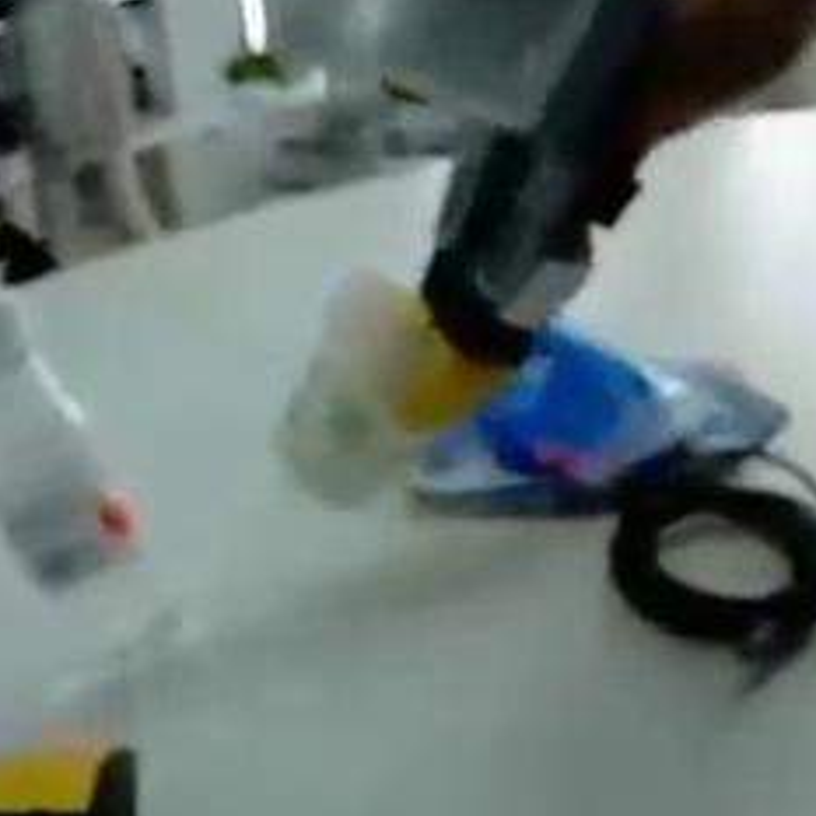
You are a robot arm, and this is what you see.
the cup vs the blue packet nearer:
cup
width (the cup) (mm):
59
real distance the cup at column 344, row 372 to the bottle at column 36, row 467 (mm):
127
